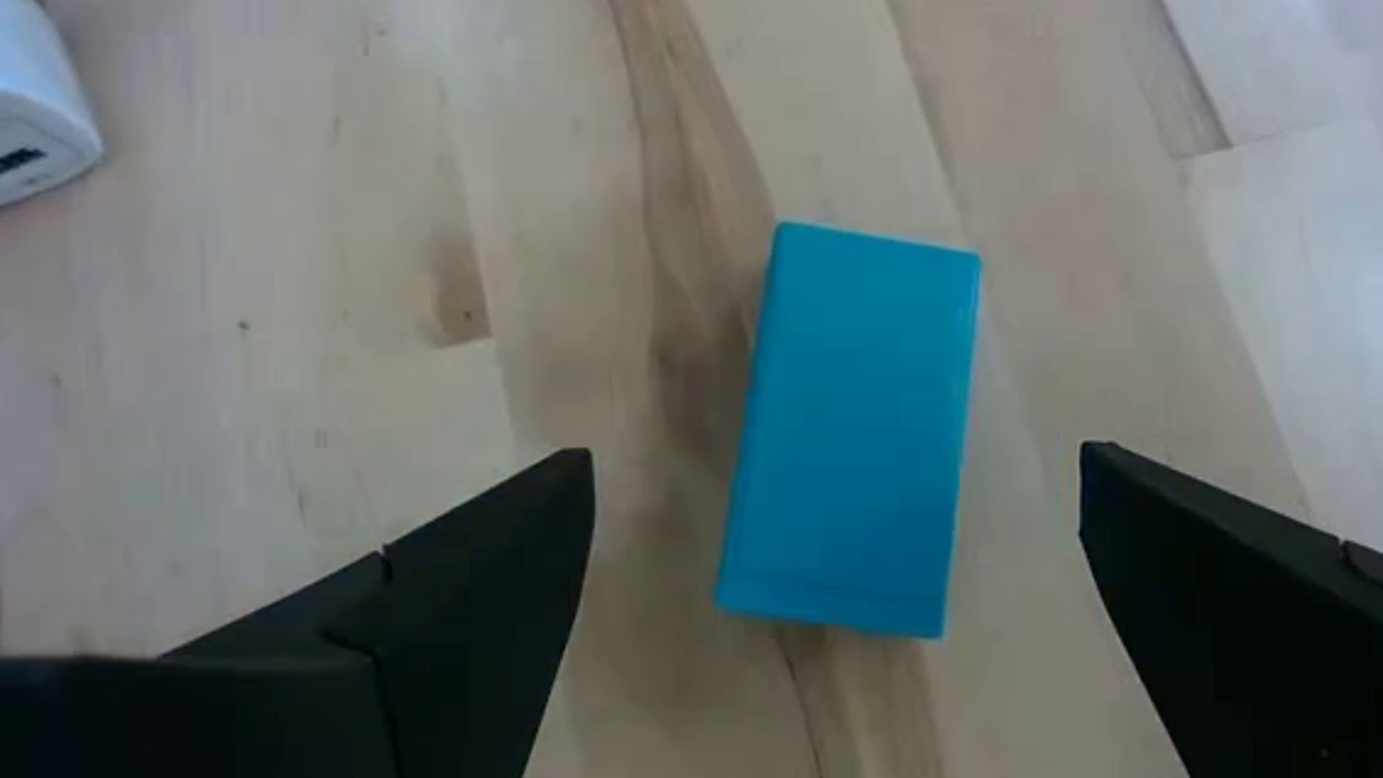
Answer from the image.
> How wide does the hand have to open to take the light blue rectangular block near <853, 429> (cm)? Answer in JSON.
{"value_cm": 3.6}
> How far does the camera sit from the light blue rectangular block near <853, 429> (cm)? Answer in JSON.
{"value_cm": 13.0}
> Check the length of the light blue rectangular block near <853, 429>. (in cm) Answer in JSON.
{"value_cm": 6.3}
